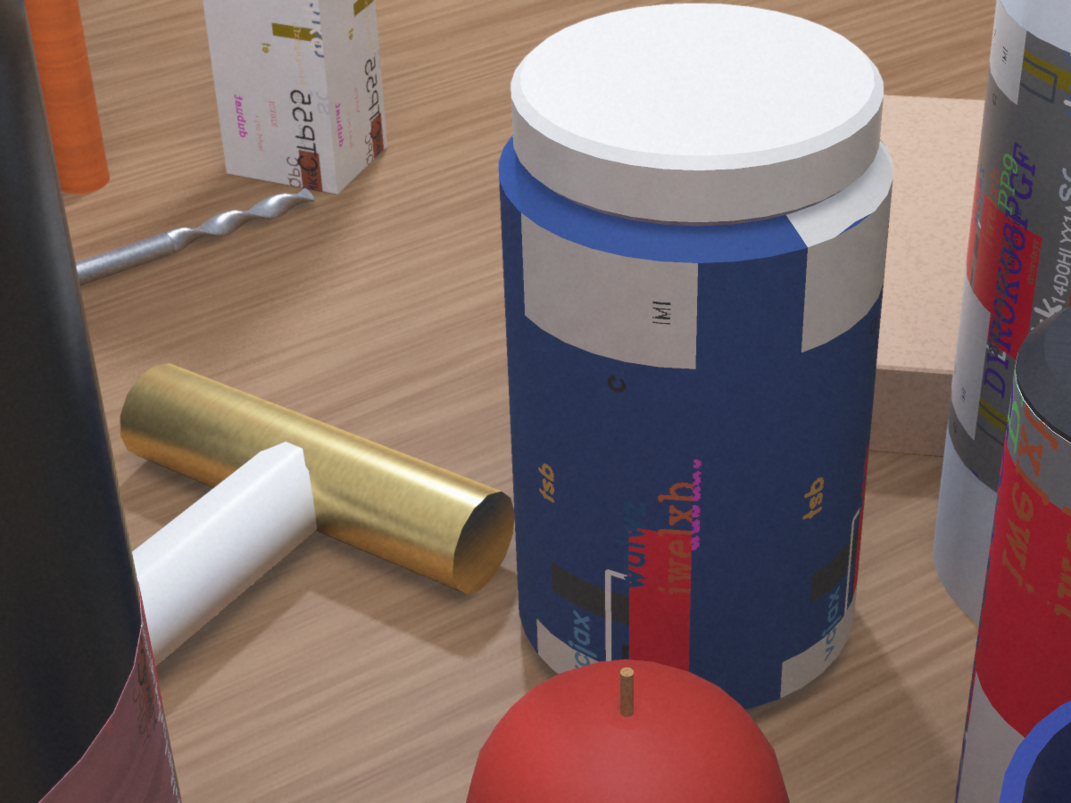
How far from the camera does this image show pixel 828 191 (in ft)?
1.19

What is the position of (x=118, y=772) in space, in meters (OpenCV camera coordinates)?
(-0.049, 0.043, 0.221)

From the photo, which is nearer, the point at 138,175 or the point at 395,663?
the point at 395,663

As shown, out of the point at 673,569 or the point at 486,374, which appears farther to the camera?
the point at 486,374

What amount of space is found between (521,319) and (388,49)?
14.66 inches

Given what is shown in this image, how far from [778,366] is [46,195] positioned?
20.7 centimetres

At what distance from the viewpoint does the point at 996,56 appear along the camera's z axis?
39.4 cm

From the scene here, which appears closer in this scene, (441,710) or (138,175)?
(441,710)

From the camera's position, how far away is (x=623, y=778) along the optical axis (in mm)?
341

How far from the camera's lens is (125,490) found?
1.671ft

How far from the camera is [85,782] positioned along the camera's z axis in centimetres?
21.3

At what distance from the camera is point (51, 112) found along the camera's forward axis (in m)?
0.63

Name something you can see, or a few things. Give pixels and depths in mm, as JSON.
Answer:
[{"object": "jar", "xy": [693, 339], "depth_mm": 367}]

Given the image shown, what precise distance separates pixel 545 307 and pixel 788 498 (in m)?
0.07

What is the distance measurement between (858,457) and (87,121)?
335mm

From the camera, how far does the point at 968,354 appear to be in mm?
430

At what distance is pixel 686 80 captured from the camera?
0.38 metres

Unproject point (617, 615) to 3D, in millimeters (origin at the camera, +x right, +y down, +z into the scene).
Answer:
(18, 47, 413)
